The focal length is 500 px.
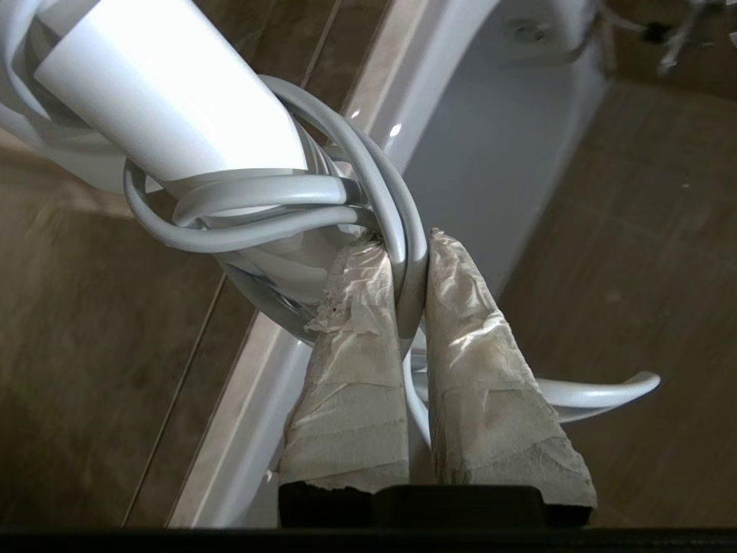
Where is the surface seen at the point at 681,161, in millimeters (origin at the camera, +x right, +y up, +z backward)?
(645, 237, -1020)

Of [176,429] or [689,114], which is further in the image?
[689,114]

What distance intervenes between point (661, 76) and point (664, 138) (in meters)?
0.124

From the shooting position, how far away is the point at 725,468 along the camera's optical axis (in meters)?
0.968

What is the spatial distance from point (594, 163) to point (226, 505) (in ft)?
3.264

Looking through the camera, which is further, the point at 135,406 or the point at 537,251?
the point at 537,251

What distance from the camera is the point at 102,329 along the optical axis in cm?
63.5

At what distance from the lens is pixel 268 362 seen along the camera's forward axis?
0.537 metres

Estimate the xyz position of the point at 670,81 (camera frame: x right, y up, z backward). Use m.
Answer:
(0.612, 0.395, -1.001)

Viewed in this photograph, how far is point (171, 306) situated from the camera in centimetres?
57.8

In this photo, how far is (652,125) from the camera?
1.045 m

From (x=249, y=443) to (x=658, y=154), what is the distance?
3.257 ft

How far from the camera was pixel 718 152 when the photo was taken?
3.247 feet

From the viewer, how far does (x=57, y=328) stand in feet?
2.241

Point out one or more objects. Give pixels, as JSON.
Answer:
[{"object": "white fixture", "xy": [484, 153]}, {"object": "white hair dryer", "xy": [162, 100]}]

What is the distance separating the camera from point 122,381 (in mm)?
609

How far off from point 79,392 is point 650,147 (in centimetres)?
114.0

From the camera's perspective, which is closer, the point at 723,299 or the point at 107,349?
the point at 107,349
